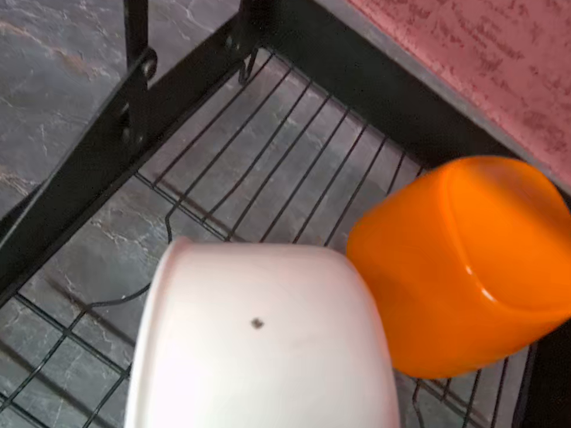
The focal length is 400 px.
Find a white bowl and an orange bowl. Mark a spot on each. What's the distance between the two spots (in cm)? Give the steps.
White bowl: pixel (255, 413), depth ≈ 7.2 cm
Orange bowl: pixel (467, 267), depth ≈ 18.0 cm
Gap in the image plane ≈ 9.8 cm
Depth gap = 18.0 - 7.2 = 10.8 cm
Straight-line distance = √(gap in the image plane² + depth gap²) = √(9.8² + 10.8²) = 14.6 cm
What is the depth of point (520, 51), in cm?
36.1
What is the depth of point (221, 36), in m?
0.236
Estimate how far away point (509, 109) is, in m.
0.400
